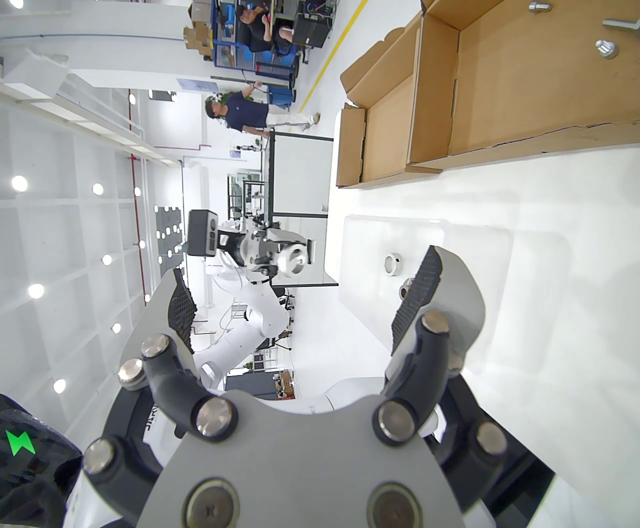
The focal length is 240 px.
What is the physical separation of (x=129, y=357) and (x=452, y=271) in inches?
4.50

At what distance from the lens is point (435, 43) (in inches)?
12.78

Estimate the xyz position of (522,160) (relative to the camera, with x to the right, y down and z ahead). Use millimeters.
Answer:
(248, -110, 253)

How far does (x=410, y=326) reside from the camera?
7.9cm

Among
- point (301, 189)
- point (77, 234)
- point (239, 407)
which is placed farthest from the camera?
point (77, 234)

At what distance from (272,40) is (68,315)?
553.0cm

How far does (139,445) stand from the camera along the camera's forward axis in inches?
2.51

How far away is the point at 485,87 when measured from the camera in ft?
0.963

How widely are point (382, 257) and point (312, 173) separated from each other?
71.8 centimetres

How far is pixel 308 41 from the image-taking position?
320.2 cm

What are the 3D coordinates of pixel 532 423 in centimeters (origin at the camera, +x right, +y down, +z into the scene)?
(25.6, 18.8, 24.1)

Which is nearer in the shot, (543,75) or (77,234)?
(543,75)

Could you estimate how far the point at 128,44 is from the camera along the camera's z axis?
331.9 cm

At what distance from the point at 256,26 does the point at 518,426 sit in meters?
4.714

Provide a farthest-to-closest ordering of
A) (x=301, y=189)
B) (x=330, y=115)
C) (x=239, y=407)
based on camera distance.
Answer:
(x=330, y=115)
(x=301, y=189)
(x=239, y=407)

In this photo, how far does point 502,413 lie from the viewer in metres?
0.277

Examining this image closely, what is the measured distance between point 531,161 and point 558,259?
111 mm

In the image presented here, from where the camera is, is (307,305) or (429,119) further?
(307,305)

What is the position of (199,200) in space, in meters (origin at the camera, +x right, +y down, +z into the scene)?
(-2.670, -1.378, 5.939)

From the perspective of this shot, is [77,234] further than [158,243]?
No

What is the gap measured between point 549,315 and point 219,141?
6.611 m

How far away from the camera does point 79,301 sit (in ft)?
13.543

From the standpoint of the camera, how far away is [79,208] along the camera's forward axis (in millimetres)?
4103
